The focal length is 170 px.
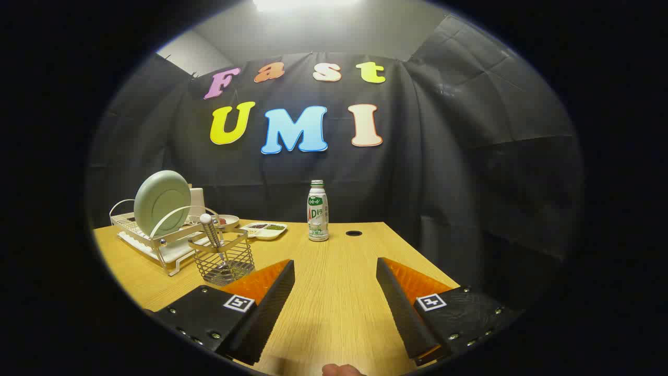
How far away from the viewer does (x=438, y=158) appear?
2.265ft

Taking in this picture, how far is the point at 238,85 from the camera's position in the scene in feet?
2.439

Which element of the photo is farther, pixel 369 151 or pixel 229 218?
pixel 369 151

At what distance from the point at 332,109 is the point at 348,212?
0.627 m

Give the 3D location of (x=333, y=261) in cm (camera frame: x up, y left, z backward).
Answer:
(-16.3, 1.3, -34.0)

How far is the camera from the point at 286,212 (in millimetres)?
811

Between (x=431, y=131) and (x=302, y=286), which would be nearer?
(x=302, y=286)

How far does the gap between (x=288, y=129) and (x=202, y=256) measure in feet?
2.476

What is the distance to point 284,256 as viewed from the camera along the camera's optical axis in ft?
1.185

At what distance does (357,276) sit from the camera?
0.884 ft

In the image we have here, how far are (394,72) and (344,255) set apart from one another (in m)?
1.220

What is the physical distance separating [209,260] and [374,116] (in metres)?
0.973

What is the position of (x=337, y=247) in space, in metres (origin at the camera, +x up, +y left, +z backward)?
(-0.157, 0.005, -0.424)

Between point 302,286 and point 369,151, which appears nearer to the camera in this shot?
point 302,286

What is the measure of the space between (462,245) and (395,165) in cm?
55.0

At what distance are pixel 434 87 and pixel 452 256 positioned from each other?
98.1cm

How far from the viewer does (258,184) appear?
2.606ft

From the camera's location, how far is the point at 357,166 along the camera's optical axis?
82.4 centimetres

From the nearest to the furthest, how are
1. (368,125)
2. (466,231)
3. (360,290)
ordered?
(360,290)
(466,231)
(368,125)

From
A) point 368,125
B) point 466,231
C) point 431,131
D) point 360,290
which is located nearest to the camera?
point 360,290

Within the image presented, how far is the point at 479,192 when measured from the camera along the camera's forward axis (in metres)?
0.513

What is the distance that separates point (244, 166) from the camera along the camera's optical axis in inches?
30.78

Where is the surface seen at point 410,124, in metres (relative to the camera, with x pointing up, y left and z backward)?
(0.430, -0.382, -0.785)
